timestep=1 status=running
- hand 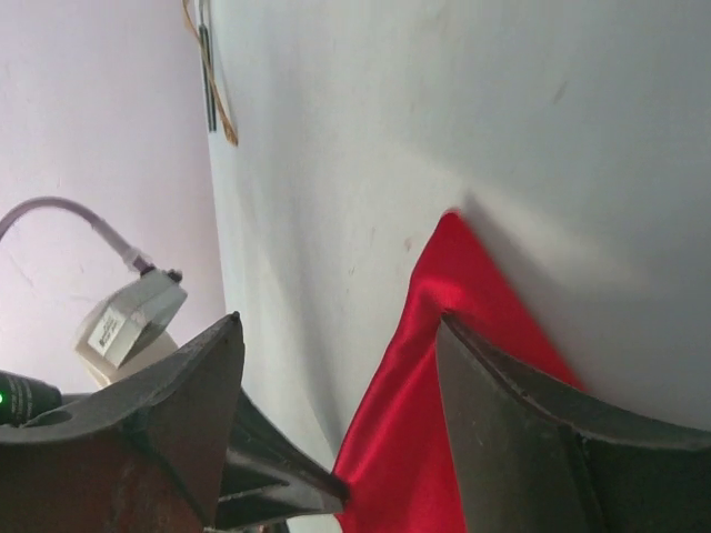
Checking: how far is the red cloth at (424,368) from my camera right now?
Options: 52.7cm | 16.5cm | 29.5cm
16.5cm
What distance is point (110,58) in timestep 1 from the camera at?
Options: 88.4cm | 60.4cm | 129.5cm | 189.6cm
60.4cm
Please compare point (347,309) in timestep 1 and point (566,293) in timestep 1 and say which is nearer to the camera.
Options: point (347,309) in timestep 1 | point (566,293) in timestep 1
point (566,293) in timestep 1
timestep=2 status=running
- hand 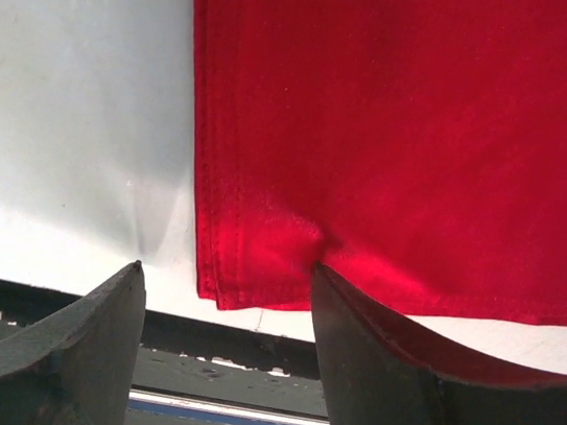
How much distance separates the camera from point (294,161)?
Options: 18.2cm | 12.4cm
12.4cm
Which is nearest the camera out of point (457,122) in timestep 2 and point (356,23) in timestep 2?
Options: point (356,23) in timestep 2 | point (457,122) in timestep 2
point (356,23) in timestep 2
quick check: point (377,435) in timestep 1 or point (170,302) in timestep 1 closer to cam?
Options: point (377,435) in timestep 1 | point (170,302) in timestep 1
point (377,435) in timestep 1
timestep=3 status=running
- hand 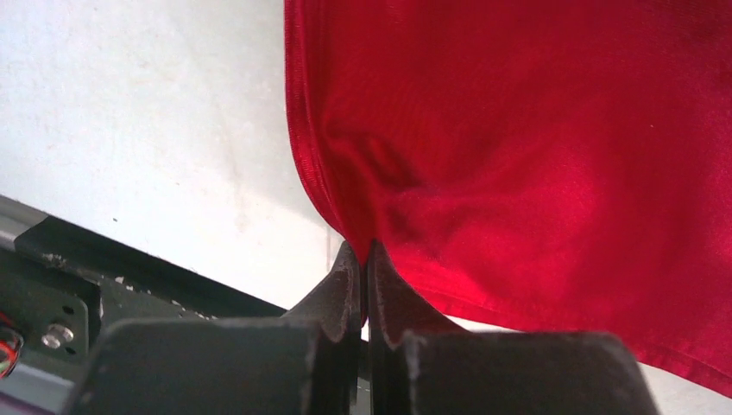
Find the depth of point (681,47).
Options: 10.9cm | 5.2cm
10.9cm
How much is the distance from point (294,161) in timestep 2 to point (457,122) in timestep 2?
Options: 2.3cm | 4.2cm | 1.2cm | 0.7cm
4.2cm
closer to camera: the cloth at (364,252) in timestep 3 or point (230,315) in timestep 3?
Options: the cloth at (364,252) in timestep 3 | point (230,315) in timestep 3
the cloth at (364,252) in timestep 3
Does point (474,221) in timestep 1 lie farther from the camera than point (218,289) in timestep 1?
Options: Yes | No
No
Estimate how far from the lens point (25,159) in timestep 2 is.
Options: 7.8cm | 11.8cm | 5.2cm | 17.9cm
11.8cm
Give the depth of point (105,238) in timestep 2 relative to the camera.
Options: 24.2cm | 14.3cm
14.3cm
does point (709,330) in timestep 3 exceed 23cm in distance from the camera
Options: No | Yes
No
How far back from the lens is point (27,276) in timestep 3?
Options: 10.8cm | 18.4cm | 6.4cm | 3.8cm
18.4cm
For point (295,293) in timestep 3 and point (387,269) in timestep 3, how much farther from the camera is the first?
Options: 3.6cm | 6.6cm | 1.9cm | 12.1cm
6.6cm
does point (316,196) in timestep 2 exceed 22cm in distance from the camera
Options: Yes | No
No
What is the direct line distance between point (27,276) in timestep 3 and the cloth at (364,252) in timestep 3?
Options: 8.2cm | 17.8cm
17.8cm
